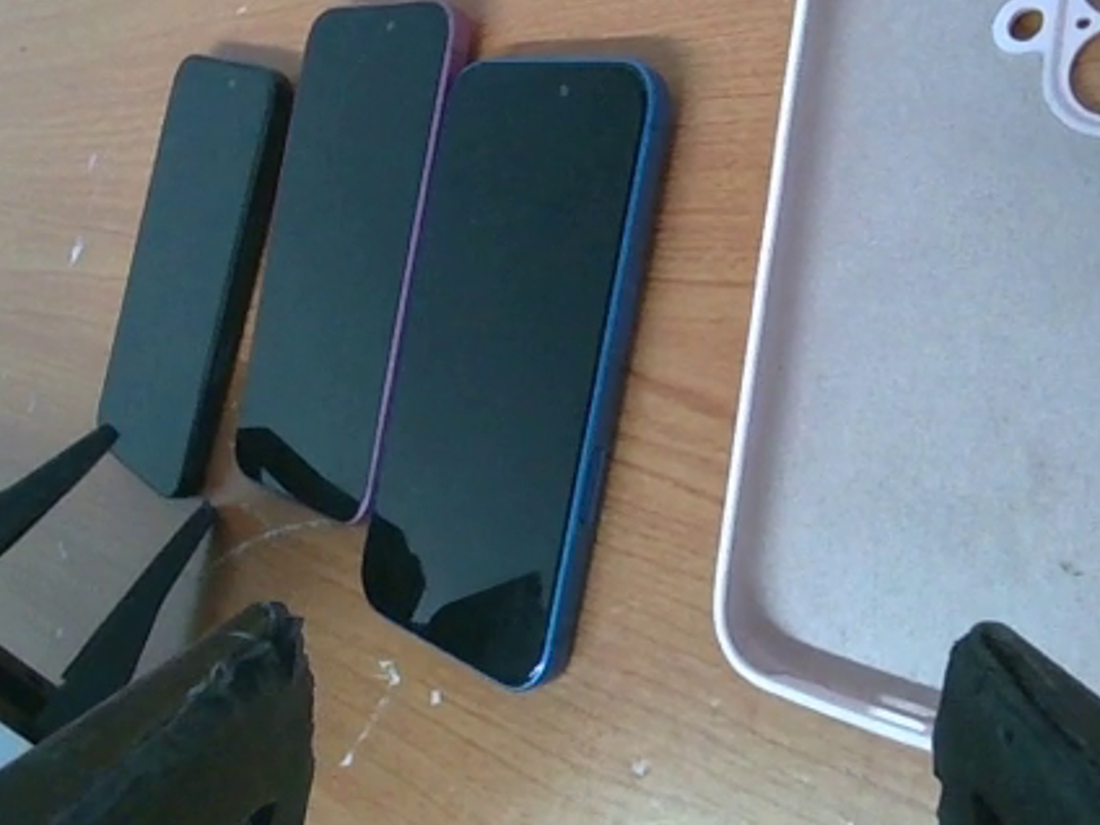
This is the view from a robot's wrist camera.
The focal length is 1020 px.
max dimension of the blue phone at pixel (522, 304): 5.7 inches
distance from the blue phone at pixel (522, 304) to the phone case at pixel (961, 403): 4.2 inches
